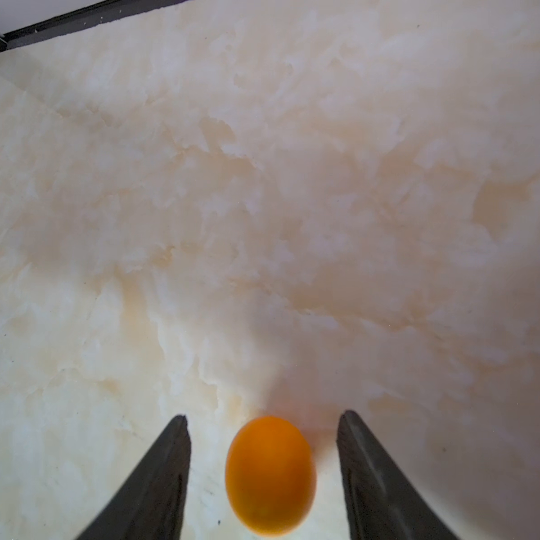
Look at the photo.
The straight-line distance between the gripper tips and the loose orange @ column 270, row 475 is 1.7 centimeters.
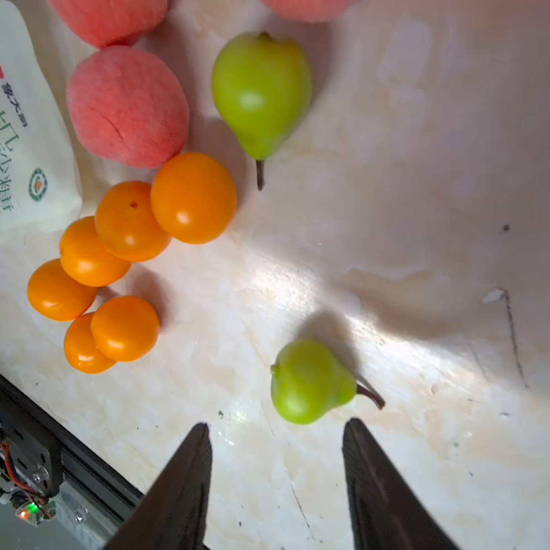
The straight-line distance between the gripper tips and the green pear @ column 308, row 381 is 2.5 centimeters.
